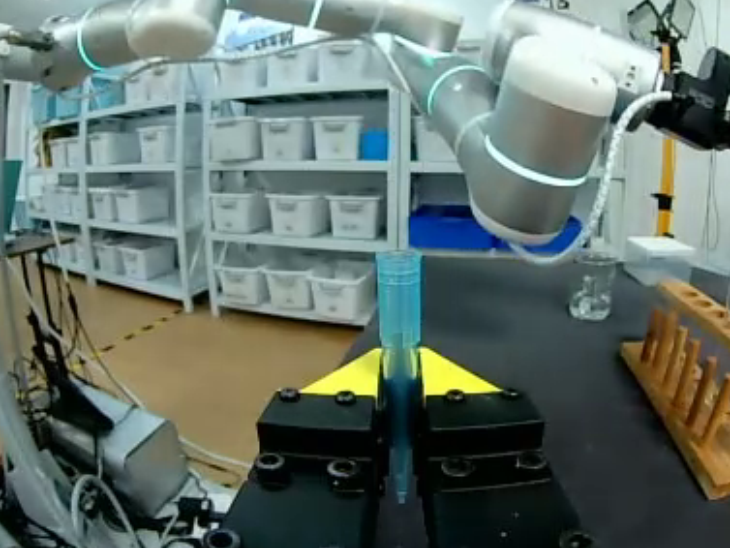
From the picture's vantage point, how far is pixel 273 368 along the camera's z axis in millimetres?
1911

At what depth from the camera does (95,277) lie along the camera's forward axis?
2871mm

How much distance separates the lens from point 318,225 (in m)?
2.25

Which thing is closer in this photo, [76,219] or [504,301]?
[504,301]

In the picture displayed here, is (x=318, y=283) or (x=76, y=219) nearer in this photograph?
(x=318, y=283)

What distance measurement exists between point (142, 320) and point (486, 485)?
271.0 cm

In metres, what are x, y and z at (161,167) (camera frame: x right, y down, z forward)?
(-1.328, -0.631, 2.349)

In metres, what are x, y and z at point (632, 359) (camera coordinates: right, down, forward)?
(0.269, 0.100, 0.351)

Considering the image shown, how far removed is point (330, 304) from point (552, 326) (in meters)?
1.81

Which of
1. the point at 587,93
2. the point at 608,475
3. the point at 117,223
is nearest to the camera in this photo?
the point at 608,475

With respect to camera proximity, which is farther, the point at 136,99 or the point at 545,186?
the point at 136,99

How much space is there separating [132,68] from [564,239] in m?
3.14

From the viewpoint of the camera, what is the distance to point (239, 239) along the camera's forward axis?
230.3 cm

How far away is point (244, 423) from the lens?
1.48 metres

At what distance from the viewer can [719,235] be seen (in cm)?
194.9

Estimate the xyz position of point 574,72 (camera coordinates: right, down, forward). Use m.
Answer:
(0.172, -0.161, 0.274)

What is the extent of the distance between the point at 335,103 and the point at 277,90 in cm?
44.5

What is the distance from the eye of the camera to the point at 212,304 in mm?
2519

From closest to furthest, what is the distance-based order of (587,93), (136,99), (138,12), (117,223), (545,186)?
(587,93) → (545,186) → (138,12) → (136,99) → (117,223)

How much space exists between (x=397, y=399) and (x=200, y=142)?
2764mm

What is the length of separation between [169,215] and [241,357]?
4.851 ft

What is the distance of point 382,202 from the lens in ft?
7.06

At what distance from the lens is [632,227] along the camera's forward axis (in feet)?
7.04
